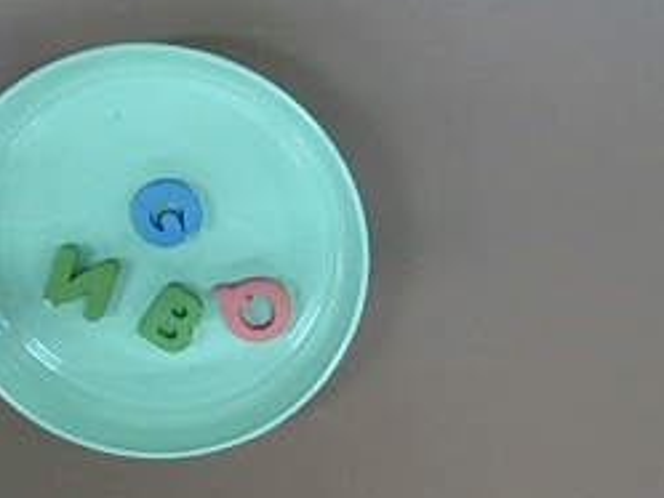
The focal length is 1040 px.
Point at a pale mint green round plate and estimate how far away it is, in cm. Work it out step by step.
Pixel: (52, 166)
Edges: (152, 46), (152, 456)
Size in pixels = 456 − 46 = 410 px
True size ≈ 19.6 cm
Distance from the camera = focal length × true size ÷ size in pixels = 1040 × 19.6 ÷ 410 = 49.7 cm
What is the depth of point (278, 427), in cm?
52.2
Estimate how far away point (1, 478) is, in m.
0.526
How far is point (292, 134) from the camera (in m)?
0.473
